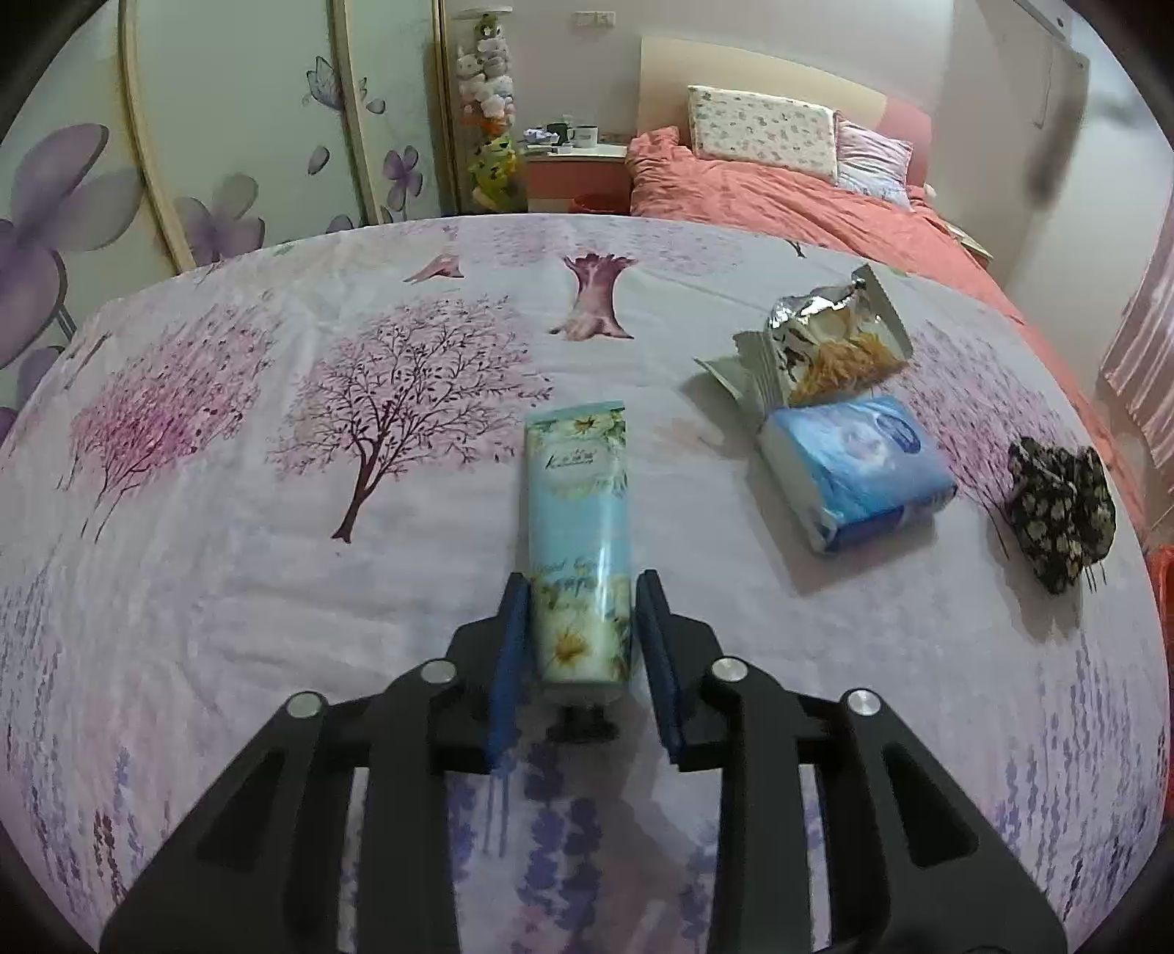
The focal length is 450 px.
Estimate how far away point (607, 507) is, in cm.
12.8
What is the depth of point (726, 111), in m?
1.272
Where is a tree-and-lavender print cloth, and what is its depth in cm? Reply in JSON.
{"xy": [263, 488], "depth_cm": 15.2}
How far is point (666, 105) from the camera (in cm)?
137.1
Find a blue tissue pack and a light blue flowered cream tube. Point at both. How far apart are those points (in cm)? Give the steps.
Blue tissue pack: at (858, 468), depth ≈ 13.5 cm
Light blue flowered cream tube: at (577, 448), depth ≈ 14.4 cm
Difference in the image plane ≈ 9.6 cm
Depth difference = 14.4 - 13.5 = 0.9 cm
Total distance = sqrt(difference in the image plane^2 + depth difference^2) = sqrt(9.6^2 + 0.9^2) = 9.6 cm
